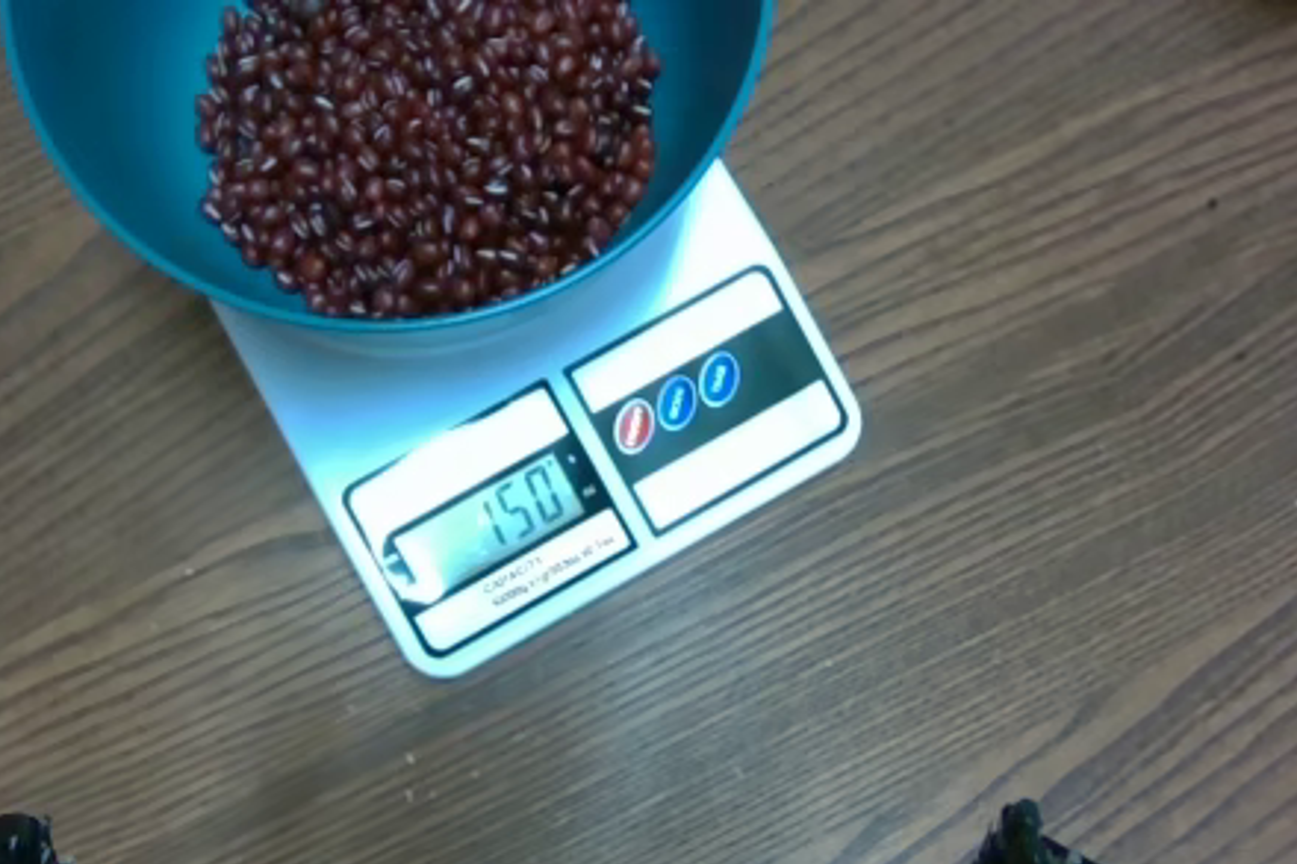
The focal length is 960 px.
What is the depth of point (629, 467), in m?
0.278
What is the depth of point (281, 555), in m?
0.292
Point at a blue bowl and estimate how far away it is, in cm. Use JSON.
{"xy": [101, 54], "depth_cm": 22.9}
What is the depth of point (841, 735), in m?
0.287
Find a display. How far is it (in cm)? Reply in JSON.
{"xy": [520, 505], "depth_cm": 27.6}
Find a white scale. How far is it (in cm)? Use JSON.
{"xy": [546, 440], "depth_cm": 27.7}
